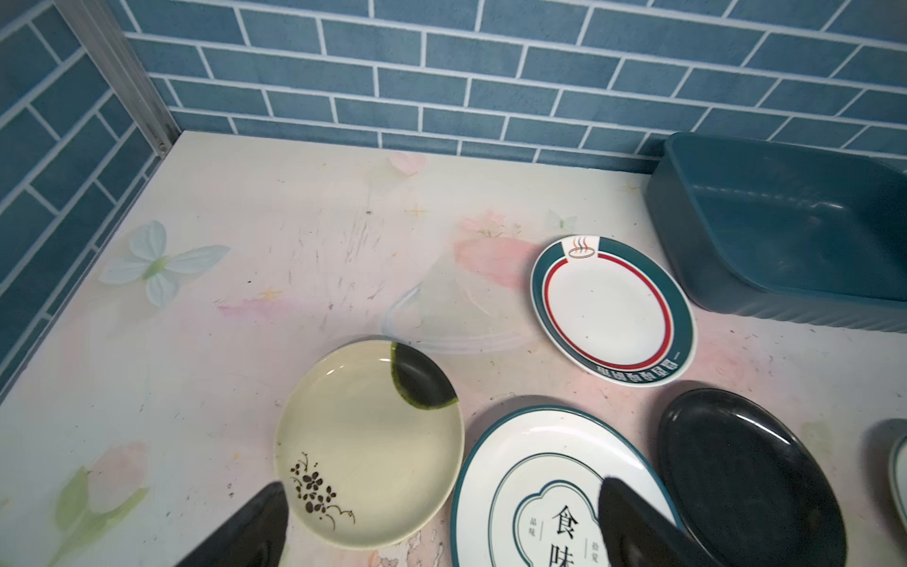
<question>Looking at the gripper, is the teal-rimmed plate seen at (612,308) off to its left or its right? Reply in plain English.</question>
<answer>Pretty sure it's right.</answer>
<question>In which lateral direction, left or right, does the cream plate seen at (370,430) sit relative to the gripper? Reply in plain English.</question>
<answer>Left for the cream plate seen at (370,430).</answer>
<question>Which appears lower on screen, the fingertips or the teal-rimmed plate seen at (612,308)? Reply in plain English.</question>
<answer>The fingertips are lower in the image.</answer>
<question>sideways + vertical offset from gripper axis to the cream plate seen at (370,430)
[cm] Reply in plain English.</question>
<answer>The in-plane displacement from the gripper axis to the cream plate seen at (370,430) amounts to 5.9 centimeters left and 12.3 centimeters down.</answer>
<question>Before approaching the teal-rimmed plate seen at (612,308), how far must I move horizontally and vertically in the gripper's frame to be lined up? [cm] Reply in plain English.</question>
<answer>The gripper should go 20.2 centimeters right and 7.5 centimeters down.</answer>
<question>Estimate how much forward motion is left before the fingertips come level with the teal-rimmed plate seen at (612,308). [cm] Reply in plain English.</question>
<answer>I'd say 26.5 centimeters.</answer>
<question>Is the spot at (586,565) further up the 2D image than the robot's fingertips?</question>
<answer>No.</answer>
